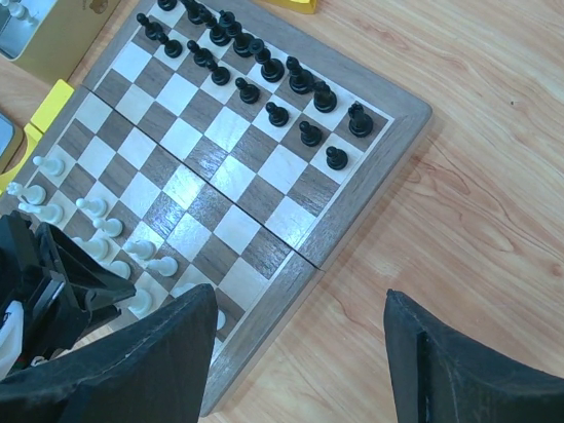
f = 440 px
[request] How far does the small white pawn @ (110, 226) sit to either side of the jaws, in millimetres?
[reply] 167 to the left
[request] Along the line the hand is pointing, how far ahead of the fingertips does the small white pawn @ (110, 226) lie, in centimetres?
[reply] 16
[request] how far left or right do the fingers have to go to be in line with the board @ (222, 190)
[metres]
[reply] 0.07 to the left
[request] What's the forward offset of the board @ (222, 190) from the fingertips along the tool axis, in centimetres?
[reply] 18
